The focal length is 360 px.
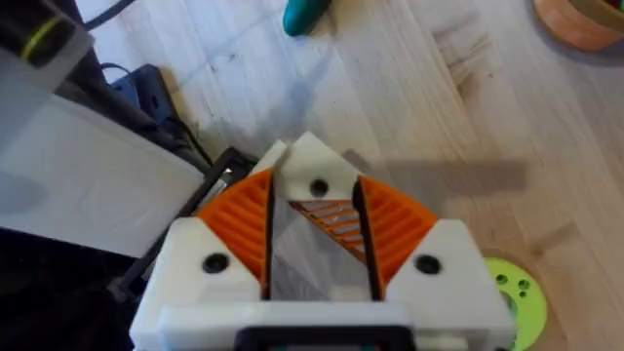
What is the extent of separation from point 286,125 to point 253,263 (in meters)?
0.262

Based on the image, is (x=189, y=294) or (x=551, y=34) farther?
(x=551, y=34)

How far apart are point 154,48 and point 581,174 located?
46.7 centimetres

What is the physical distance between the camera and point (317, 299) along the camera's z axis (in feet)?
1.252

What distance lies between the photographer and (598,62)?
12.85 inches

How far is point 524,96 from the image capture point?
0.339 meters

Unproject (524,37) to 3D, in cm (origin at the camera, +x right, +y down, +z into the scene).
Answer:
(19.7, -12.6, 33.8)

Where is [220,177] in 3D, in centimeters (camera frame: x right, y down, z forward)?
(-5.3, 0.4, 19.8)

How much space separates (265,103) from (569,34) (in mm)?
285

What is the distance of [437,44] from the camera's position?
354 millimetres

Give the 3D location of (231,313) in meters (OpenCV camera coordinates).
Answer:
(-0.025, 0.043, 0.107)

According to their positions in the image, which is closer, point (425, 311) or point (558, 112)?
point (425, 311)

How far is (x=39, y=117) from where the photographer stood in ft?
0.436

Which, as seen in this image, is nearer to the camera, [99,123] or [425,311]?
[425,311]

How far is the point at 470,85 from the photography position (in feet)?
1.142

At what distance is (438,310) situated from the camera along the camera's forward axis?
0.386ft

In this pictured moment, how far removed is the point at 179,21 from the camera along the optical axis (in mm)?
408

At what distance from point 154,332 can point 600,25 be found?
0.337 m

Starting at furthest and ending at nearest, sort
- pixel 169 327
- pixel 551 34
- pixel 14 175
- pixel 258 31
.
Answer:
pixel 258 31 > pixel 551 34 > pixel 14 175 > pixel 169 327

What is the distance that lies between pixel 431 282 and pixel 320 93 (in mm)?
280

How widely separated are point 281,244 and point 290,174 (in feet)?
0.668

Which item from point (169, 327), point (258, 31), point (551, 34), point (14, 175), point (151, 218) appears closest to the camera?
point (169, 327)

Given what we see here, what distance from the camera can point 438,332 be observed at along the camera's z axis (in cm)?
11.3
